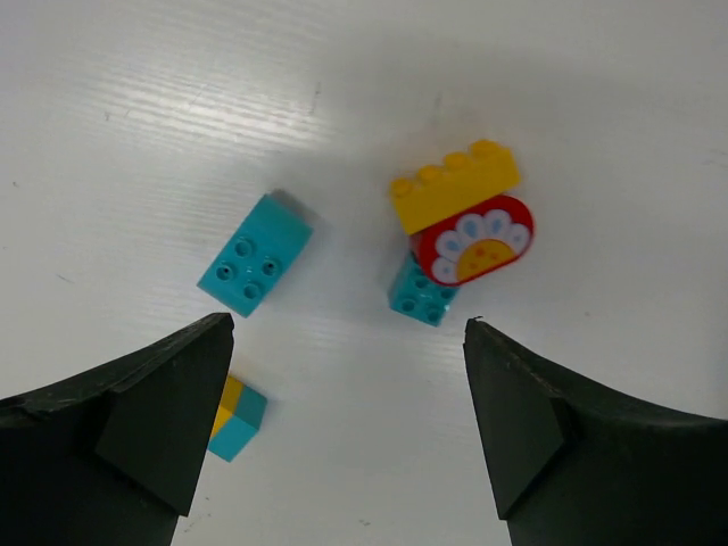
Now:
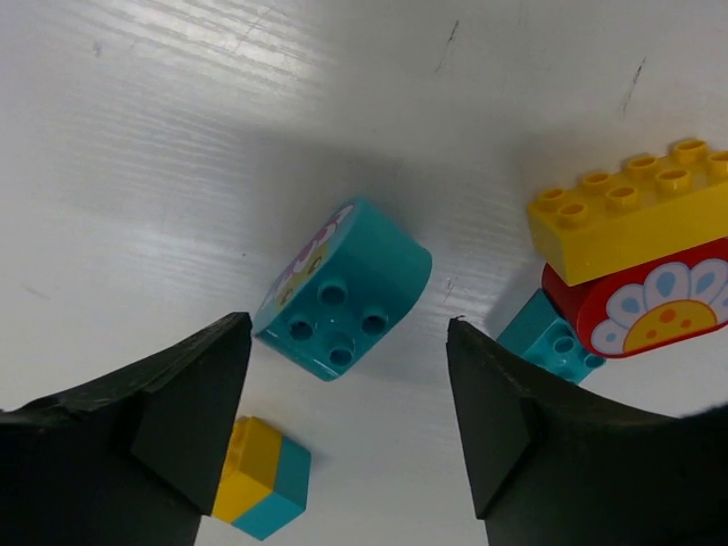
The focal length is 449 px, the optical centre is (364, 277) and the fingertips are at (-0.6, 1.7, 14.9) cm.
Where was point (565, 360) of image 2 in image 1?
[428, 294]
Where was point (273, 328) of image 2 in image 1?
[207, 274]
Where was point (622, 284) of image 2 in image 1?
[442, 231]
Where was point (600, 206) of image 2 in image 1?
[416, 181]
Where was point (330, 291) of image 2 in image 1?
[241, 248]
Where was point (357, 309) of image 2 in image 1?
[259, 259]
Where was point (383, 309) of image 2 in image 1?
[276, 258]
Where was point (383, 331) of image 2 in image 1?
[279, 273]
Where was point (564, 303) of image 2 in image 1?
[416, 252]
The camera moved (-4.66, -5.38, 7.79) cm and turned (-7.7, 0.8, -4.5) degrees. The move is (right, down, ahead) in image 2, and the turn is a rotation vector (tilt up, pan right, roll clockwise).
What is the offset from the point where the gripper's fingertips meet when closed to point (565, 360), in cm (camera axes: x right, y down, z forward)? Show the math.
Match in image 1: (428, 294)
Lens distortion: small
With the camera's turn undone = (428, 294) rotated by (7.7, -0.8, 4.5) degrees = (423, 238)
Parallax in x = 423 - 565 = -142 px
Pixels from centre = 423 - 364 = 59 px
Depth = (focal length · move right - pixels from centre · move ahead) / parallax = (449 · (-4.66) - 59 · 7.79) / (-142) = (-2092.34 - 459.61) / (-142) = -2551.95 / (-142) = 18.0 cm
Right of the camera ≈ 8.2 cm
Down from the camera ≈ 3.4 cm
Offset = (right, down, depth) - fingertips = (8.2, 3.4, 18.0) - (-0.6, 1.7, 14.9) = (8.8, 1.7, 3.1) cm
Would the fingertips close on that exact spot? no
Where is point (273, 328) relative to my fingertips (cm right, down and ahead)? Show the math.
Match in image 1: (207, 274)
Lens distortion: small
With the camera's turn undone = (207, 274) rotated by (7.7, -0.8, 4.5) degrees = (201, 200)
Parallax in y = 200 - 328 = -128 px
Pixels from centre = 200 - 277 = -77 px
Depth = (focal length · move down - pixels from centre · move ahead) / parallax = (449 · (-5.38) - (-77) · 7.79) / (-128) = (-2415.62 - (-599.83)) / (-128) = -1815.79 / (-128) = 14.2 cm
Right of the camera = (x - centre x) · depth / focal length = (273 - 364) · 14.2 / 449 = -2.9 cm
Down from the camera = (y - centre y) · depth / focal length = (328 - 277) · 14.2 / 449 = 1.6 cm
Offset = (right, down, depth) - fingertips = (-2.9, 1.6, 14.2) - (-0.6, 1.7, 14.9) = (-2.3, -0.1, -0.7) cm
Would the fingertips close on that exact spot? maybe
